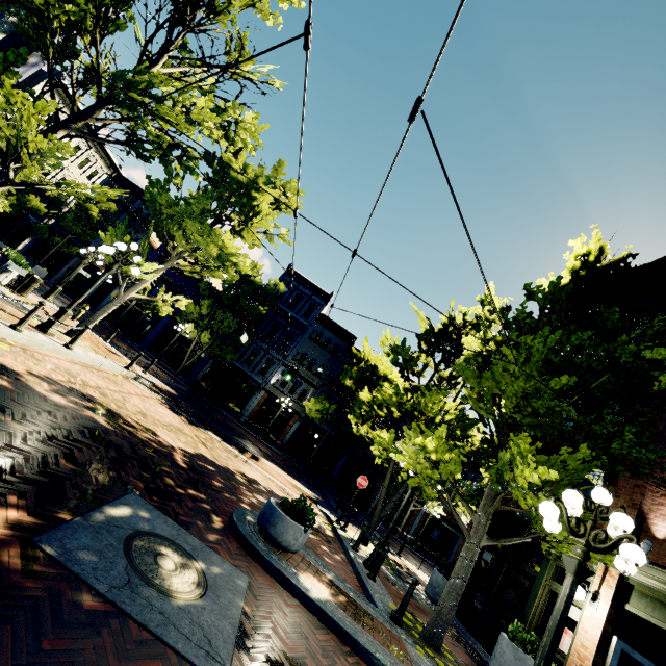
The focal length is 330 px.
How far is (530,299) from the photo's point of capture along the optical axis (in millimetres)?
7590

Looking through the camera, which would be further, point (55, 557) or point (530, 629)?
point (530, 629)

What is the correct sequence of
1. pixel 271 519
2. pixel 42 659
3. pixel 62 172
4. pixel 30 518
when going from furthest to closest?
pixel 62 172
pixel 271 519
pixel 30 518
pixel 42 659

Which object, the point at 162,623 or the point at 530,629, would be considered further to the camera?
the point at 530,629

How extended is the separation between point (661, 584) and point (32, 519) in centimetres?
1074

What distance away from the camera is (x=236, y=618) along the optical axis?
12.1 feet

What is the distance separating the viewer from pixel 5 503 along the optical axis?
9.95 feet

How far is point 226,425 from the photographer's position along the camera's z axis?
65.7 ft

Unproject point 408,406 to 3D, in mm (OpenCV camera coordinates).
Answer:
(2820, 2742, 12445)

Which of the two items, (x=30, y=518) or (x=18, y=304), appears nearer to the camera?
(x=30, y=518)

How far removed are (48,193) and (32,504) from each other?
29.2m

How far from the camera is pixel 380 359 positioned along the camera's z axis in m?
24.0

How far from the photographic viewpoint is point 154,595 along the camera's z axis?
10.4ft

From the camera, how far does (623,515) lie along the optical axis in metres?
4.32

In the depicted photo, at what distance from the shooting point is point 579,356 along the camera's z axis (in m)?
7.28

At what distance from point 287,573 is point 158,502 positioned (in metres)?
2.32

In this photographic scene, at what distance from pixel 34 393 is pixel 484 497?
9.24 m

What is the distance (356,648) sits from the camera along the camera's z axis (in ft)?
15.7

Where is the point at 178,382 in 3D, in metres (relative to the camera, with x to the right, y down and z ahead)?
(-11.25, 3.60, 24.25)

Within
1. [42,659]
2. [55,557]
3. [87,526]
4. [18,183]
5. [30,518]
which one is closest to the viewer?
[42,659]

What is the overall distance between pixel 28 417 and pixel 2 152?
5988 millimetres

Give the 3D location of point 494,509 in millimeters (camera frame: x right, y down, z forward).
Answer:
(3508, 3824, 7219)

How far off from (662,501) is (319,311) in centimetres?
2669
